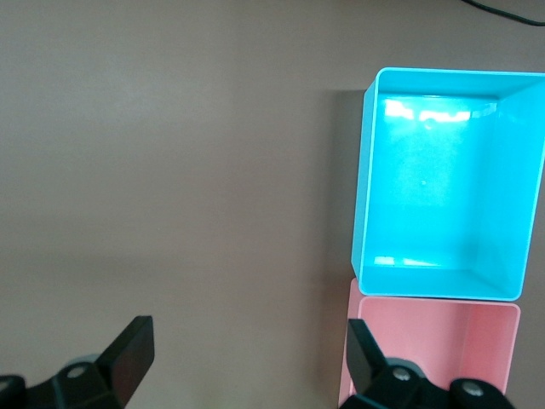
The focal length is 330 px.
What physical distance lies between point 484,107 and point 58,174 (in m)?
0.729

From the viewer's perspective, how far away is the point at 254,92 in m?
0.541

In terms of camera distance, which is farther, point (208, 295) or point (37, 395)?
point (208, 295)

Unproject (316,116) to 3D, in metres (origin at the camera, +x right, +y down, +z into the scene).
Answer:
(0.069, -0.148, 0.545)

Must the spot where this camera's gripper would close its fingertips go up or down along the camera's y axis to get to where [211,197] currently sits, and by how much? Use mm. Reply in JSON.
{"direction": "up", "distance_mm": 75}

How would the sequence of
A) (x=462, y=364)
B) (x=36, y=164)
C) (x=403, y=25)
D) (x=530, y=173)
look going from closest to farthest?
1. (x=530, y=173)
2. (x=403, y=25)
3. (x=36, y=164)
4. (x=462, y=364)

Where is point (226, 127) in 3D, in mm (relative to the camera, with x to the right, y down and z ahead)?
(-80, -131, 550)

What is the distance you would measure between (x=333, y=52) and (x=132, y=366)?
20.84 inches

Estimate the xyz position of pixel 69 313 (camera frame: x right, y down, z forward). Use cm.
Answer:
(-38.2, 20.1, 60.7)

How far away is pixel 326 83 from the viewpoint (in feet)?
1.761

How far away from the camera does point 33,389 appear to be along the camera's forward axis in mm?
106

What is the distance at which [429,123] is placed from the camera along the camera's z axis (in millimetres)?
545

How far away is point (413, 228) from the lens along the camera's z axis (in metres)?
0.573

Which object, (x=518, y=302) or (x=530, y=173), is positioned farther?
(x=518, y=302)

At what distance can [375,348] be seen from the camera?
12.2 cm

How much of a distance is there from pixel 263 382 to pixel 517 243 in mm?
493

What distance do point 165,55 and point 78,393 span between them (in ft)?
1.782

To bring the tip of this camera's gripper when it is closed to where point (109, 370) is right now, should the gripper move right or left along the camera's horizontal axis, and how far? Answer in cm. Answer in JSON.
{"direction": "left", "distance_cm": 4.6}

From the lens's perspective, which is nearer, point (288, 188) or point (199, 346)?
point (288, 188)

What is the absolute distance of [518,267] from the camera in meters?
0.481

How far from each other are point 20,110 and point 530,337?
0.986 metres

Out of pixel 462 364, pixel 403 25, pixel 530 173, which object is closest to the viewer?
pixel 530 173

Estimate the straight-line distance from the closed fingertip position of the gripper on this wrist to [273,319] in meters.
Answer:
0.463

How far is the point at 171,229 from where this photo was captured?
0.579 m

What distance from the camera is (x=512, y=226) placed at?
496 mm

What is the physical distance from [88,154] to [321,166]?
0.397 m

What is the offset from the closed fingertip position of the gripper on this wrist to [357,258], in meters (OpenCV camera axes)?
(0.140, 0.023, 0.351)
